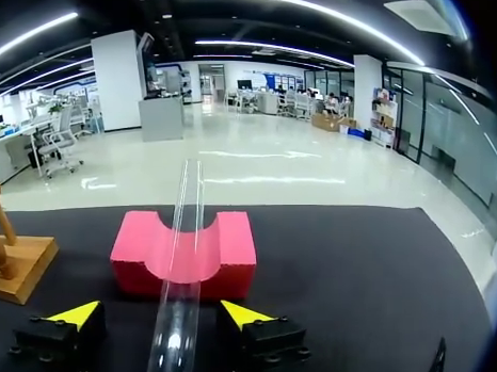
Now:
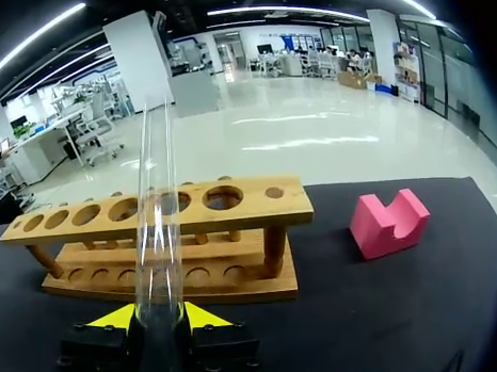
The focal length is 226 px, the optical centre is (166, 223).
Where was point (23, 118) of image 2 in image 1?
[0, 118]
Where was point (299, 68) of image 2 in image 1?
[274, 107]
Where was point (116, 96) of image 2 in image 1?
[91, 112]
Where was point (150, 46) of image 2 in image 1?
[132, 66]
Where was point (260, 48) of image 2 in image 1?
[240, 83]
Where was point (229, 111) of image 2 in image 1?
[199, 142]
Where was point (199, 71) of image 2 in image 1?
[171, 98]
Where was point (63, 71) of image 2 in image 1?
[46, 78]
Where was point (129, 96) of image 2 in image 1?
[102, 114]
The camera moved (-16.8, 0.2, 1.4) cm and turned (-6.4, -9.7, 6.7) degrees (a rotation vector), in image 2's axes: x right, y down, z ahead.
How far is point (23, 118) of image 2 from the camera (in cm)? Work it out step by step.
In image 1: (0, 118)
Lens distortion: too large to triangulate
Depth ≈ 497.3 cm
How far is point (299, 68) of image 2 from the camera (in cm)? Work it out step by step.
In image 1: (274, 107)
Lens distortion: too large to triangulate
Depth ≈ 417.6 cm
